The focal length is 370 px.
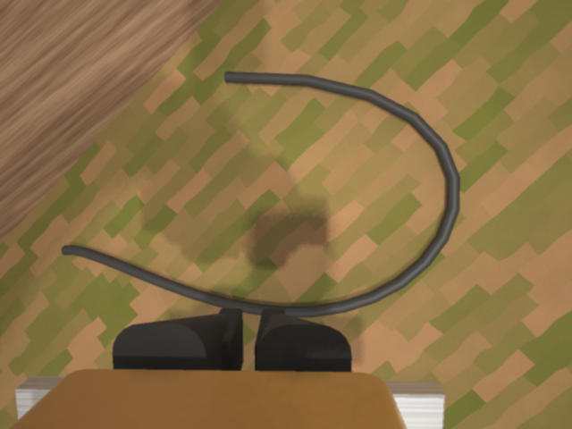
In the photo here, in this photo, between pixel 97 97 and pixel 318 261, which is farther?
pixel 97 97

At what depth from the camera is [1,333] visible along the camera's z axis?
23.6cm

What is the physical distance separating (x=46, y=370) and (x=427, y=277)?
0.753ft

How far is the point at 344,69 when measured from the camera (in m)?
0.20

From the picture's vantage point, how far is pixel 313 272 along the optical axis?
19.8 centimetres

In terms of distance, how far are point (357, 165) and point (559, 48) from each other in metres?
0.11

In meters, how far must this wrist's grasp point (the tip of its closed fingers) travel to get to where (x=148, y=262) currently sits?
0.11

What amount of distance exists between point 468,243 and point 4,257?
0.27 m

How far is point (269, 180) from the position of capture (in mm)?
204

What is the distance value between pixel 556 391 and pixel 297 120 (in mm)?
181

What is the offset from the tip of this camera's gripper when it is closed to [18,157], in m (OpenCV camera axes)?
(-0.157, -0.078, 0.106)

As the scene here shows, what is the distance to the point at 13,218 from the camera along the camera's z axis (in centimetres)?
23.6

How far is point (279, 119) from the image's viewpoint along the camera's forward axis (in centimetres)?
20.3

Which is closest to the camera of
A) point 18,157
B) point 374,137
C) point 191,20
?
point 374,137

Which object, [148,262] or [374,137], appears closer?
[374,137]

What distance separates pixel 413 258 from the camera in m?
0.19

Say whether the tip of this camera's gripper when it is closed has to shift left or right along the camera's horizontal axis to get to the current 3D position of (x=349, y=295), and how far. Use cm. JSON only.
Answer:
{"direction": "right", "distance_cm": 4.5}

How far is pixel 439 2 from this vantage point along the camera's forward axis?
0.618ft

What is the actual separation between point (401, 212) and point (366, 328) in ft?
0.20

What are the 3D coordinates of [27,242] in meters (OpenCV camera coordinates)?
(-0.161, 0.018, 0.233)

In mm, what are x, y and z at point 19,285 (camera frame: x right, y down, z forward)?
(-166, 44, 234)

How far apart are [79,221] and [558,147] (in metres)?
0.26

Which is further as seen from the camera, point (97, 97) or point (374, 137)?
point (97, 97)

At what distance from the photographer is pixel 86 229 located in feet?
0.74

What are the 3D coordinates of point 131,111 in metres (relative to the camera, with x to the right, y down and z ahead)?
(-0.091, -0.061, 0.221)

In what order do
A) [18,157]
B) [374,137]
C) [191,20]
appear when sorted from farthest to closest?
[18,157], [191,20], [374,137]
